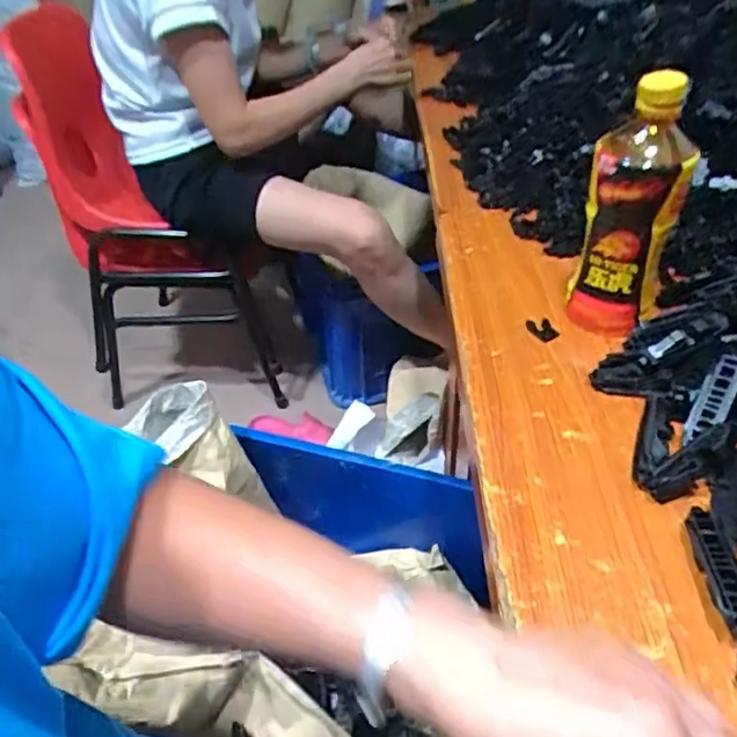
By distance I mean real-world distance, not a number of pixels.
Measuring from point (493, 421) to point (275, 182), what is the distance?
67.7 centimetres

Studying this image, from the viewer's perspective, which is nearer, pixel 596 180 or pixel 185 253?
pixel 596 180

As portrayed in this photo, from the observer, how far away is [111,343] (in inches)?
50.65

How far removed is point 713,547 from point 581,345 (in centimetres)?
20.5

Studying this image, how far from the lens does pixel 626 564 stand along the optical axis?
0.399m

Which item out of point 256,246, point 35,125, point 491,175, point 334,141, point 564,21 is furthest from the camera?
point 334,141

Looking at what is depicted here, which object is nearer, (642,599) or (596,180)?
(642,599)

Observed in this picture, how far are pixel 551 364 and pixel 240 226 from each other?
65.2 cm

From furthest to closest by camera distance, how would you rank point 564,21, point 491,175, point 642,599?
point 564,21 > point 491,175 > point 642,599

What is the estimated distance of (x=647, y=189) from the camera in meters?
0.480

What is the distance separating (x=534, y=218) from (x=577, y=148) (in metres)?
0.095

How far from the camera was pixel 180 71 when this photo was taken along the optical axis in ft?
3.607

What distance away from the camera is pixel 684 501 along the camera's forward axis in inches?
16.97

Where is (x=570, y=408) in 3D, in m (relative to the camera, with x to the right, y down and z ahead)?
(0.151, 0.030, 0.501)

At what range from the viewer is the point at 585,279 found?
551mm

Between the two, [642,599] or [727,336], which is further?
[727,336]

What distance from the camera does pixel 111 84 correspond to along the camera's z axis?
1.145 metres

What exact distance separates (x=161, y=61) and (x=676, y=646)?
1049mm

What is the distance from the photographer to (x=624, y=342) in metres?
0.541

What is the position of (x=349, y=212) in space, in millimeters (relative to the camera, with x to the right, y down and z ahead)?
(-29, -233, 993)

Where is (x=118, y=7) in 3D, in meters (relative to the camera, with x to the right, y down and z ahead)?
(-0.395, -0.571, 1.047)

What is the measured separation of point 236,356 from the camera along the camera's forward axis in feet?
4.822

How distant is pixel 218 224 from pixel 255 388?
49.2 centimetres
